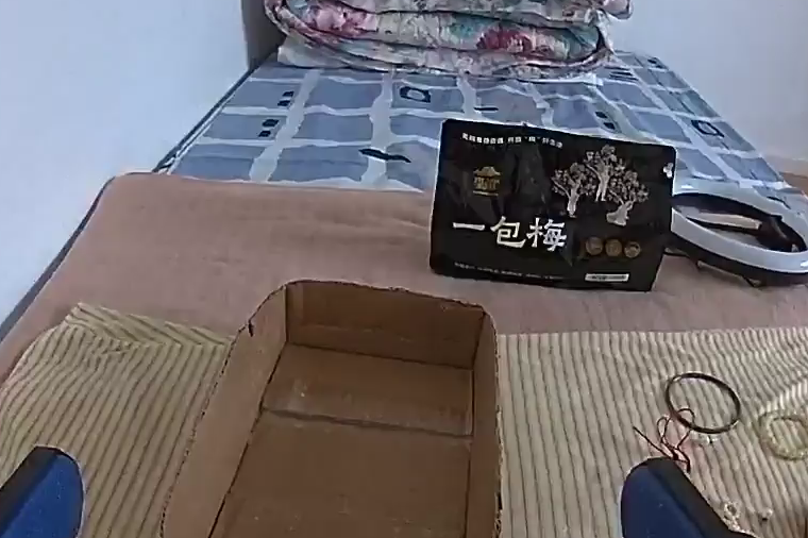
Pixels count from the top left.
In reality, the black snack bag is 0.148 m wide.
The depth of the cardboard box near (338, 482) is 0.419 m.
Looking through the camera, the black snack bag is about 0.604 m away.
